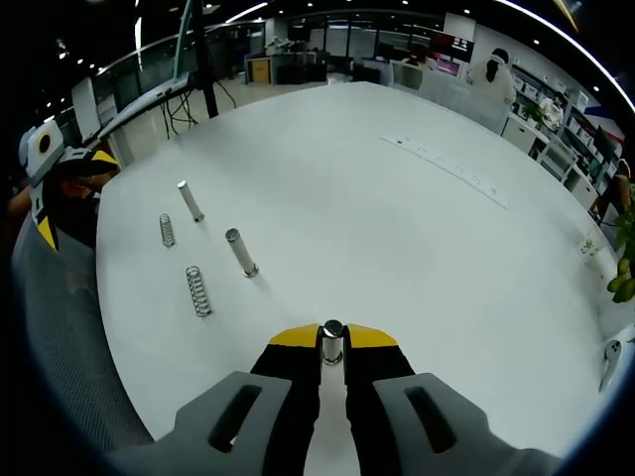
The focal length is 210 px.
Query: What is the direct line distance between the spot at pixel (374,305) and the spot at pixel (474,130)? I need it in mm.
Result: Best guess: 770 millimeters.
Query: Which is the more faraway one, the spot at pixel (374,305) or the spot at pixel (263,229)?
Result: Looks like the spot at pixel (263,229).
Query: Order the spot at pixel (491,265) and the spot at pixel (281,309) by distance to the camera: which is closest?
Result: The nearer one is the spot at pixel (281,309).
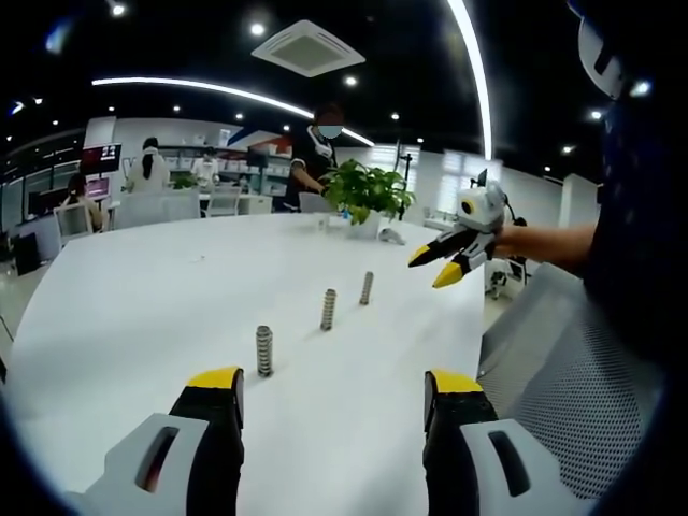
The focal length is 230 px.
Query: What is the direct line distance between the spot at pixel (181,371) and the spot at pixel (175,161)? I need it in mm.
Result: Best guess: 4944 millimeters.
Query: Which is the more faraway one, the spot at pixel (361,143) or the spot at pixel (175,161)?
Result: Looks like the spot at pixel (361,143).
Query: Order the spot at pixel (241,216) and the spot at pixel (160,183) by distance to the camera: which is closest?
Result: The nearer one is the spot at pixel (241,216).
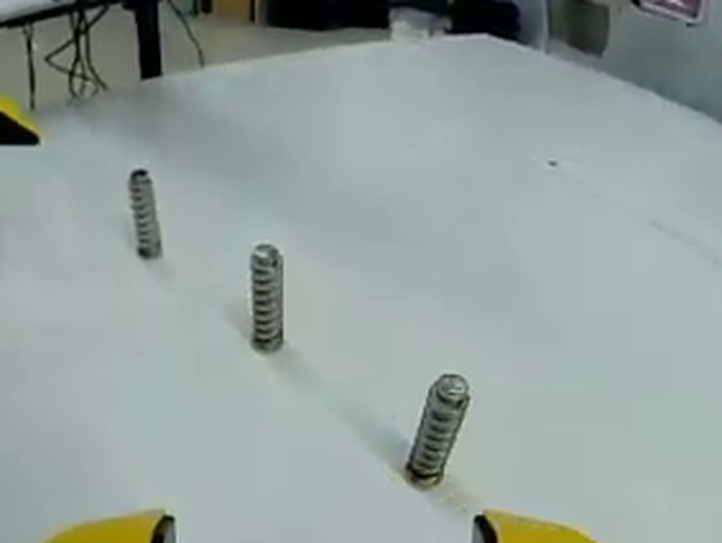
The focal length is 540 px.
Query: What is the direct line distance between the spot at pixel (98,411) and the spot at pixel (302,103)? I need it in mm.
Result: Best guess: 478 millimeters.
Query: Which is the more faraway one, the spot at pixel (373,488) or the spot at pixel (302,103)?
Result: Looks like the spot at pixel (302,103).
Query: Order the spot at pixel (284,314) and the spot at pixel (98,411) by distance to the camera: which is closest?
Result: The nearer one is the spot at pixel (98,411).
